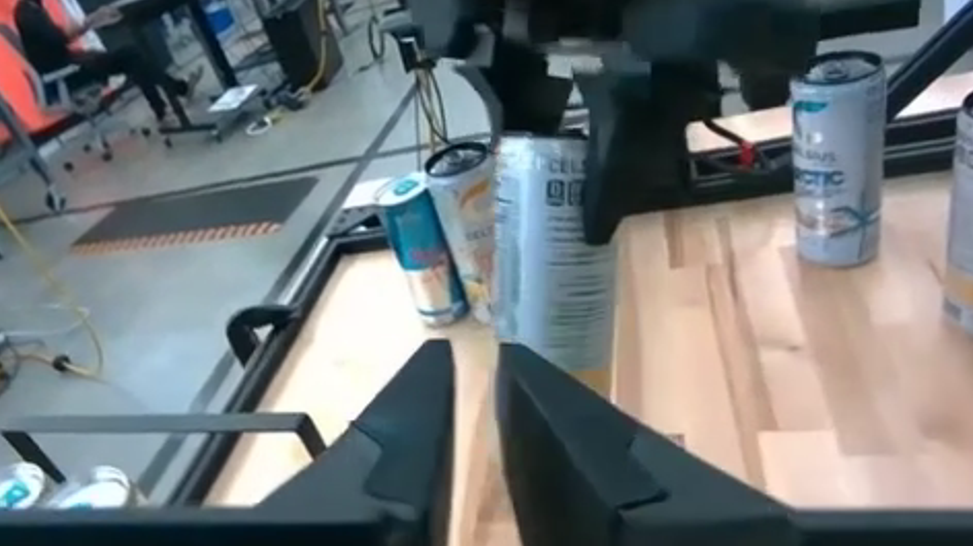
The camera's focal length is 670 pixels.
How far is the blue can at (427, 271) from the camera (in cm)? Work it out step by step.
Real size: about 13.8 cm
Endpoints: (397, 180), (444, 323)
Size in the image = sqrt((444 - 397)^2 + (323 - 180)^2) = 151 px
Depth = focal length * real size / size in the image = 670 * 13.8 / 151 = 61.2 cm
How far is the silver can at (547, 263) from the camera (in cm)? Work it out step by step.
Real size: about 5.2 cm
Endpoints: (498, 263), (615, 265)
Size in the image = sqrt((615 - 498)^2 + (265 - 263)^2) = 117 px
Depth = focal length * real size / size in the image = 670 * 5.2 / 117 = 29.8 cm
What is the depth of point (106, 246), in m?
3.351
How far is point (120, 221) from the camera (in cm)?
356.6
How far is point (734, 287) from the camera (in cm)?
53.5
